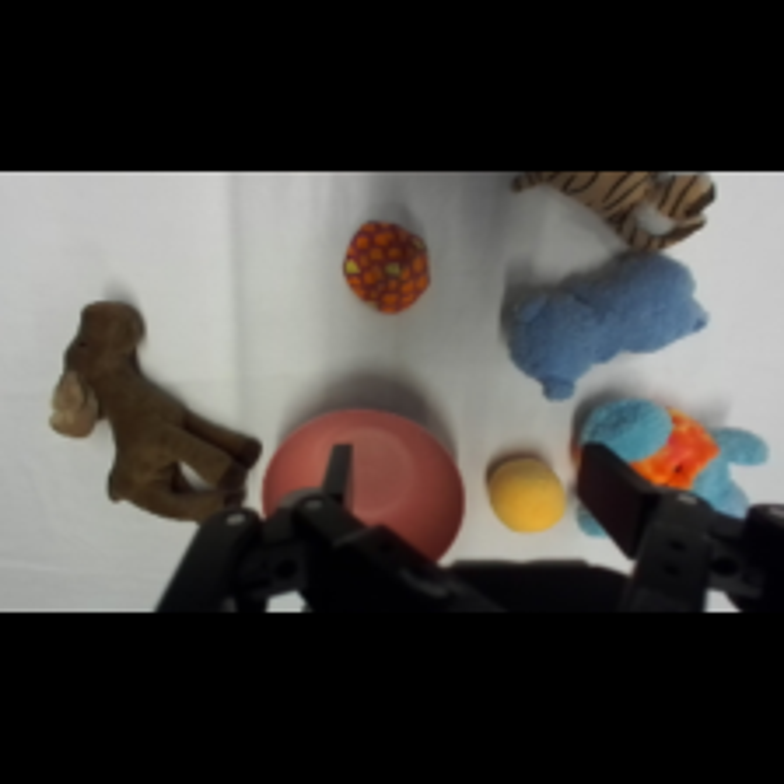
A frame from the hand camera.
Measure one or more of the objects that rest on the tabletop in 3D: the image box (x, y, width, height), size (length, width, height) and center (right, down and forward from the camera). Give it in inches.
1. orange patterned ball: [343, 224, 87, 91], [2.6, 2.4, 2.2], [-0.2, -3.9, 13.3] in
2. blue plush bear: [511, 256, 196, 143], [5.7, 2.9, 2.9], [6.4, -2.3, 13.4] in
3. brown plush dog: [49, 301, 213, 221], [8.0, 4.7, 2.2], [-8.6, 1.3, 15.0] in
4. yellow ball: [490, 458, 77, 74], [2.4, 2.3, 2.2], [4.8, 3.5, 15.6] in

